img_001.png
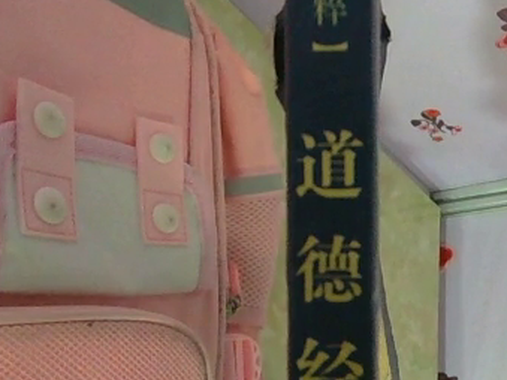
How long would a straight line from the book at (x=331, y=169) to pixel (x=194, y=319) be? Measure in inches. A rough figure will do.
10 in.

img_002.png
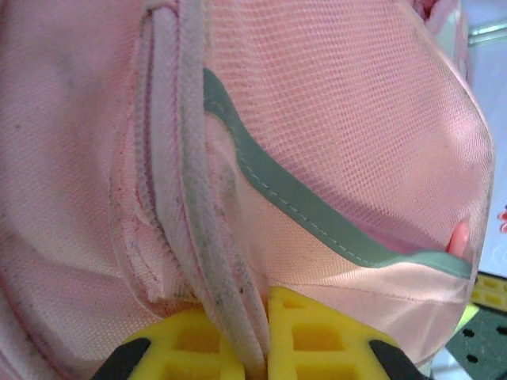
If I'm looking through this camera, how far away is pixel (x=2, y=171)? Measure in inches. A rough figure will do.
3 in.

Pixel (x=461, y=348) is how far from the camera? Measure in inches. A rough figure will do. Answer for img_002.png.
7 in.

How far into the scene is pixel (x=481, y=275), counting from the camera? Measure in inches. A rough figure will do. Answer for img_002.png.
9 in.

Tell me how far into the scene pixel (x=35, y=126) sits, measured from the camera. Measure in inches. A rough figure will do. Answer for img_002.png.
3 in.

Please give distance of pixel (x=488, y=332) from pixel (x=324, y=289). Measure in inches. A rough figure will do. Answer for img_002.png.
6 in.

